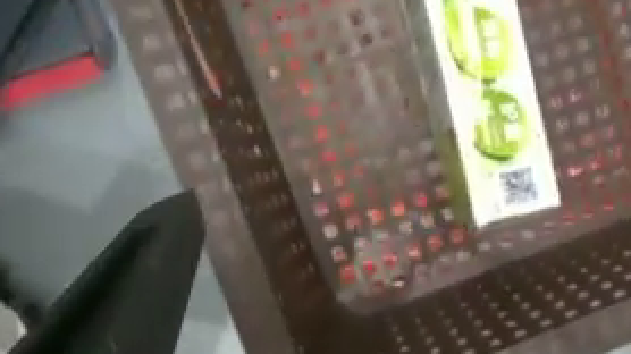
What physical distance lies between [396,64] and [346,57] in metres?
0.024

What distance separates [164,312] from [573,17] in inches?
12.29

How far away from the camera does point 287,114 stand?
35.9 centimetres

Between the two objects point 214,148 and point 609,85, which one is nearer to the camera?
point 214,148

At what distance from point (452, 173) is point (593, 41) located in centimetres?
10.6

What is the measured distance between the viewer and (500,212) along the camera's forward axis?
0.322 metres

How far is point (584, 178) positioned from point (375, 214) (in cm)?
10.8

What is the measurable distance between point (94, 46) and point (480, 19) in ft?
2.553

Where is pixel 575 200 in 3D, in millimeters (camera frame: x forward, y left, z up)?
(360, -131, -12)

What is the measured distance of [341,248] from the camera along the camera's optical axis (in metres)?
0.359

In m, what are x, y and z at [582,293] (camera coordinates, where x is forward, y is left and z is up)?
(0.307, -0.116, -0.051)

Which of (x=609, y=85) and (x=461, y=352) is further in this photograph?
(x=609, y=85)

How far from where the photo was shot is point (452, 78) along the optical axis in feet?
1.042

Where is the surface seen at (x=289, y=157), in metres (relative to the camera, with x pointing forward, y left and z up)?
(0.359, 0.011, 0.008)

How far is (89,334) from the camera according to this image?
9.3cm

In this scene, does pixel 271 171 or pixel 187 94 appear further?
pixel 271 171

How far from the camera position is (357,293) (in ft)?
1.168

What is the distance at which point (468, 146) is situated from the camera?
319 mm

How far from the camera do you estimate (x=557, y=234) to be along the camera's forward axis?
35.7cm

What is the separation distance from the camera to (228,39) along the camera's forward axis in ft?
1.138

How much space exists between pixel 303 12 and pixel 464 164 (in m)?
0.106
